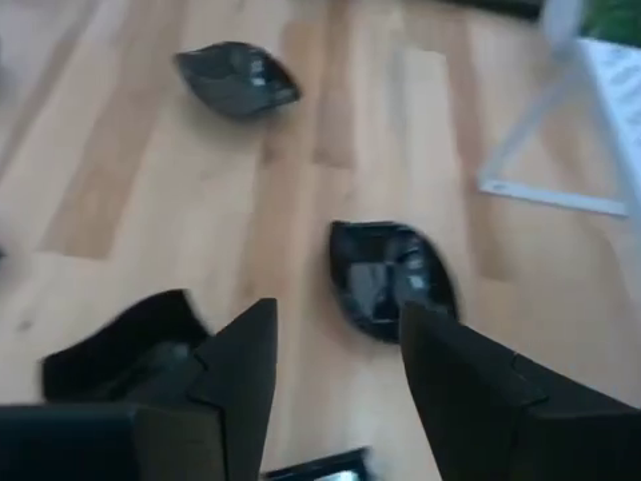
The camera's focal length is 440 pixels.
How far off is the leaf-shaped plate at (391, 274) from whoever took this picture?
29.4 cm
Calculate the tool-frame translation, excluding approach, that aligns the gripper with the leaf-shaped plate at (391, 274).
5.3 cm right, 6.8 cm down
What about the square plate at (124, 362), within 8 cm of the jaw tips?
no
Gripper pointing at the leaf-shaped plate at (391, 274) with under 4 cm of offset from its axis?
no
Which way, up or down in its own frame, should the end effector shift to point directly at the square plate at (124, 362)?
down
